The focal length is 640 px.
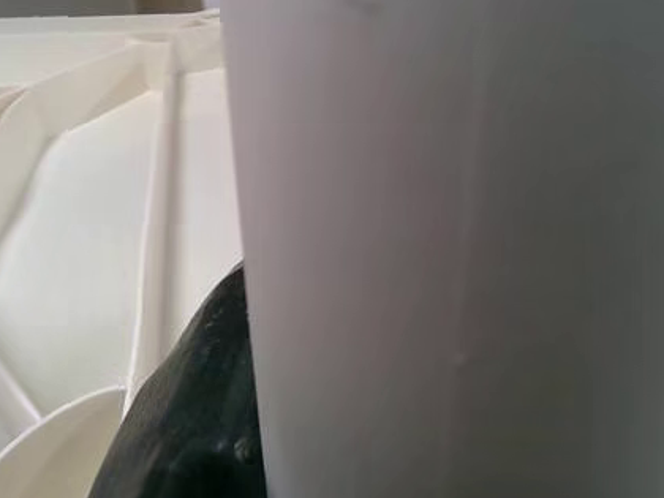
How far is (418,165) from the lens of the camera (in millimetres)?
48

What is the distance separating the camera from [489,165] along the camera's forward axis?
4.7cm

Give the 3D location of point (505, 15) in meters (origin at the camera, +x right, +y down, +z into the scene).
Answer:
(0.012, -0.016, 0.042)

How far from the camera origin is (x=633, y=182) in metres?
0.047

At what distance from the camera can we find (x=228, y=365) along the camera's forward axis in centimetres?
6.5

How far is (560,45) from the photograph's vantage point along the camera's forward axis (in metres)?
0.042

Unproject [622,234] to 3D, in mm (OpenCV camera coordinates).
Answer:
(23, -1, 49)

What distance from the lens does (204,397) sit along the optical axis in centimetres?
6.2

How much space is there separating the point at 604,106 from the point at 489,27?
0.010 meters

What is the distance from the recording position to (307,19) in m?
0.047

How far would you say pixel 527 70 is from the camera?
43mm

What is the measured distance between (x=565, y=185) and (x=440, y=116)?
0.011 meters

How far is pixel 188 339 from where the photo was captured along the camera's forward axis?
2.76 inches

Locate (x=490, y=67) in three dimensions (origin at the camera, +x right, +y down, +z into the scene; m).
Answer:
(0.011, -0.013, 0.043)
